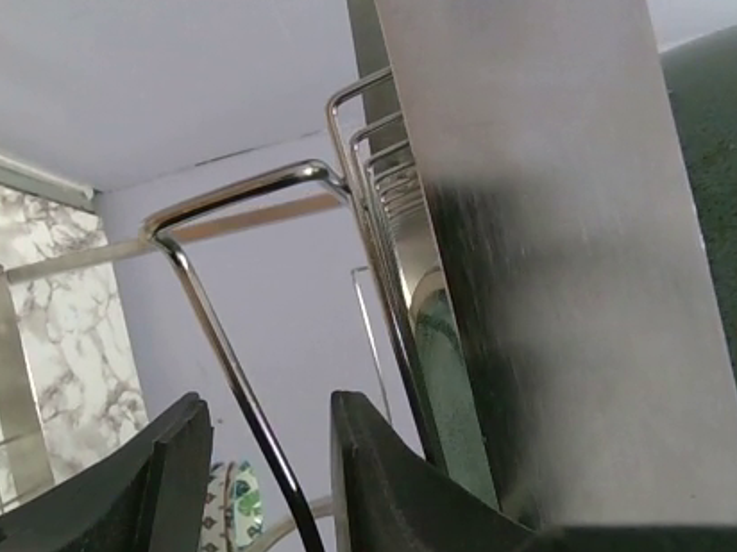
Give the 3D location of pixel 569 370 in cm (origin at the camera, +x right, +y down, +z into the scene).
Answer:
(2.9, 1.4, 10.4)

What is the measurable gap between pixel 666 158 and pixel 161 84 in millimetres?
589

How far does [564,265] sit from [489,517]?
0.134 feet

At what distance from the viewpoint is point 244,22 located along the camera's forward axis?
558 millimetres

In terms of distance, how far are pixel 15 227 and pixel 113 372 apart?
21.3 centimetres

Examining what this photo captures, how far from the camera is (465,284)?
10.7 centimetres

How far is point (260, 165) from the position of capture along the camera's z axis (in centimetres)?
90.8

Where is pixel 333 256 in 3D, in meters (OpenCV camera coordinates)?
(-0.046, -0.024, 0.896)

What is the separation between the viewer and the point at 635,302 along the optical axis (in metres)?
0.104

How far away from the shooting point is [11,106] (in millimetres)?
573

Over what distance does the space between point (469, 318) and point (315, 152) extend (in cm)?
82.2

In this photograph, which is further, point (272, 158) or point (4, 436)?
point (272, 158)

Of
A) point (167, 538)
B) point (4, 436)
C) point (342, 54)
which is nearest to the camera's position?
point (167, 538)

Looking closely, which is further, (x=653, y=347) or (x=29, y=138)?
(x=29, y=138)

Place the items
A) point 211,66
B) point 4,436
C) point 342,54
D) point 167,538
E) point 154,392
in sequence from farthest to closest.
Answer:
point 154,392 → point 342,54 → point 211,66 → point 4,436 → point 167,538

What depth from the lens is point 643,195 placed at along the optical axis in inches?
4.15

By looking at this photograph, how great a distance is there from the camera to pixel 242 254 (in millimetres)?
897

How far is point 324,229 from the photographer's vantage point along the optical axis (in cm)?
89.9

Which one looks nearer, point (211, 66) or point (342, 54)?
point (211, 66)

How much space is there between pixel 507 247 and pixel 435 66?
29 mm

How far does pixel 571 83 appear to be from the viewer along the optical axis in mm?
106

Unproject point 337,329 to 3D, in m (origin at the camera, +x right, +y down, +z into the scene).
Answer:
(-0.041, 0.068, 0.888)
